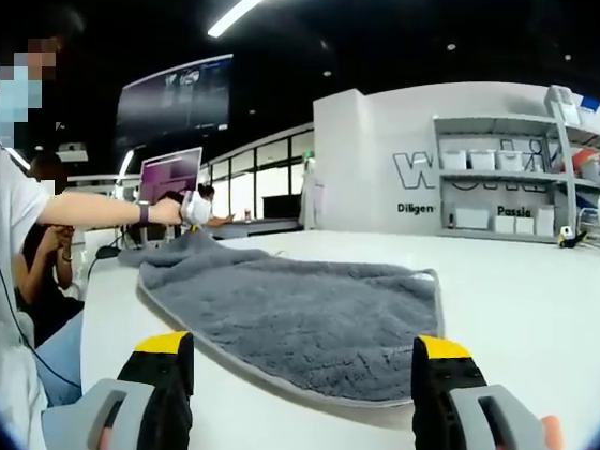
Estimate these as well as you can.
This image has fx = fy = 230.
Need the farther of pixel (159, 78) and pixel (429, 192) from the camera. Pixel (429, 192), I'd say.
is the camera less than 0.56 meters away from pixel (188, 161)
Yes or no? No
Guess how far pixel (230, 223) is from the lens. Roughly 2.8 meters from the viewpoint.
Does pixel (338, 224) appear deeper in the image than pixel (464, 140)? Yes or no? Yes
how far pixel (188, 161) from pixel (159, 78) Roughly 0.4 meters.
